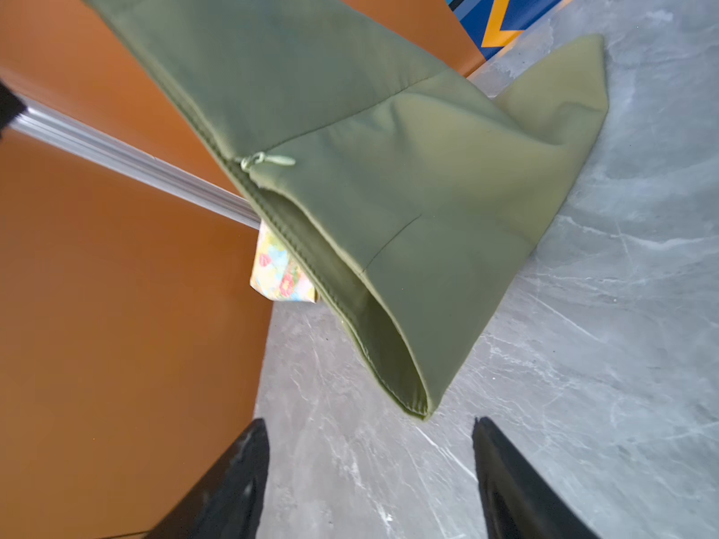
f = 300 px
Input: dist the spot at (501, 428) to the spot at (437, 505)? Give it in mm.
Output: 98
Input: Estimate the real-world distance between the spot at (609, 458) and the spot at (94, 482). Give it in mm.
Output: 708
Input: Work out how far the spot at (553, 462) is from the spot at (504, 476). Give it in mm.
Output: 213
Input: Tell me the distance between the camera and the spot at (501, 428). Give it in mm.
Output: 263
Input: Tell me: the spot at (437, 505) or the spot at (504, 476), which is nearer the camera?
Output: spot at (504, 476)
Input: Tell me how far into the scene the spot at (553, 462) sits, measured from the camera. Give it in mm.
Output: 228
